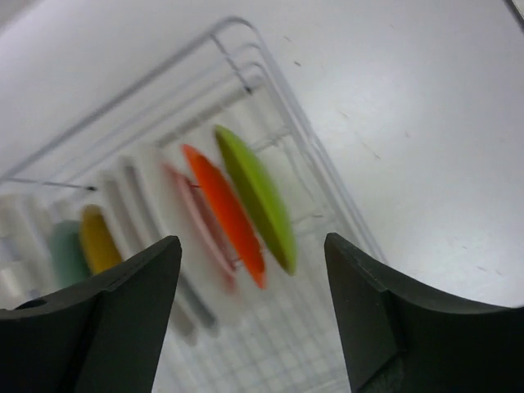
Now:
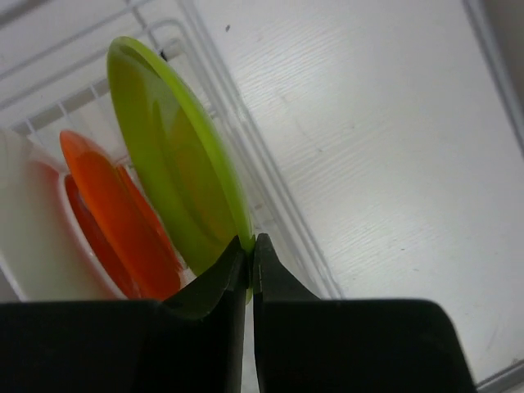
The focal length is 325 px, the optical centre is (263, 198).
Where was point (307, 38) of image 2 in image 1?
[363, 64]
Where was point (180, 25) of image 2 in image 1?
[260, 65]
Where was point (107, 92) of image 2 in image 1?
[207, 120]
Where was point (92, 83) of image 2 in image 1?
[197, 113]
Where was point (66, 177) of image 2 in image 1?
[183, 174]
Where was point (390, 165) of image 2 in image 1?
[447, 167]
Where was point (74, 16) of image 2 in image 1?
[186, 68]
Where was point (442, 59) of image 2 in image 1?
[495, 67]
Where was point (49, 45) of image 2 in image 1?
[170, 90]
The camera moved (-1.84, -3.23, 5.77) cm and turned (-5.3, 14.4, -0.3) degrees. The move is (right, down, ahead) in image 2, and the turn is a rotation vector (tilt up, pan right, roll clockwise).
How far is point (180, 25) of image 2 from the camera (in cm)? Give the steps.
In image 1: (260, 65)
Lens distortion: small
With the camera's turn undone = (260, 65) rotated by (5.3, -14.4, 0.3) degrees = (175, 22)
Disparity in x = 175 − 180 = -5 px, too small to triangulate
Estimated depth ≈ 27.4 cm
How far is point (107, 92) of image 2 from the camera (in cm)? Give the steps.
In image 1: (207, 120)
Lens distortion: small
With the camera's turn undone = (207, 120) rotated by (5.3, -14.4, 0.3) degrees = (115, 79)
Disparity in y = 79 − 92 = -13 px
Pixels from centre = 79 − 198 = -119 px
Depth = (focal length × move down − pixels from centre × move ahead) ÷ disparity = (325 × (-3.23) − (-119) × 5.77) ÷ (-13) = (-1049.75 − (-686.63)) ÷ (-13) = -363.12 ÷ (-13) = 27.9 cm
